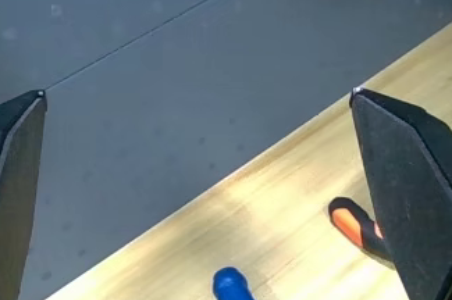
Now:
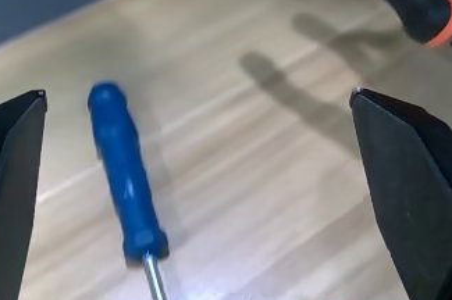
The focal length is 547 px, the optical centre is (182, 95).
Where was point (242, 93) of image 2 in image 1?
[353, 261]
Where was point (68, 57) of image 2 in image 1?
[189, 244]
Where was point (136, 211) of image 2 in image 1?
out of view
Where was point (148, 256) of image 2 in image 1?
out of view
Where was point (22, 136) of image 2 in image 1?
on the gripper
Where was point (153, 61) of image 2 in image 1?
[265, 239]
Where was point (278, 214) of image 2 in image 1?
out of view
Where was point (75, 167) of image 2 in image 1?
out of view
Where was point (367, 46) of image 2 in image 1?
out of view
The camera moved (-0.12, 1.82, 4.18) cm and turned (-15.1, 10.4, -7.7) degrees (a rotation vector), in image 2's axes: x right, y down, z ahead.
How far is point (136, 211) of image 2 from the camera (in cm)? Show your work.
Same point in image 1: out of view, so can't triangulate
Estimated depth ≈ 22.9 cm
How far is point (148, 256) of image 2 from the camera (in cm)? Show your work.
Same point in image 1: out of view, so can't triangulate
Estimated depth ≈ 22.4 cm
